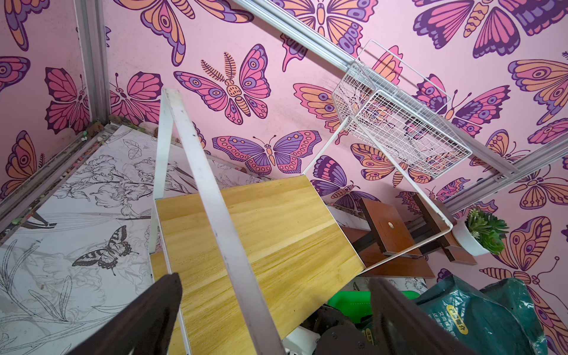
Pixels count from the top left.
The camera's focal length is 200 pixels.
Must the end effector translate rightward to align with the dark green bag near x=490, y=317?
yes

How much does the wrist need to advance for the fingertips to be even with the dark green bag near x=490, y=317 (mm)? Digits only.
79

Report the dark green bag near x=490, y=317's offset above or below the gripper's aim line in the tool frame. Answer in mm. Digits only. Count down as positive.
165

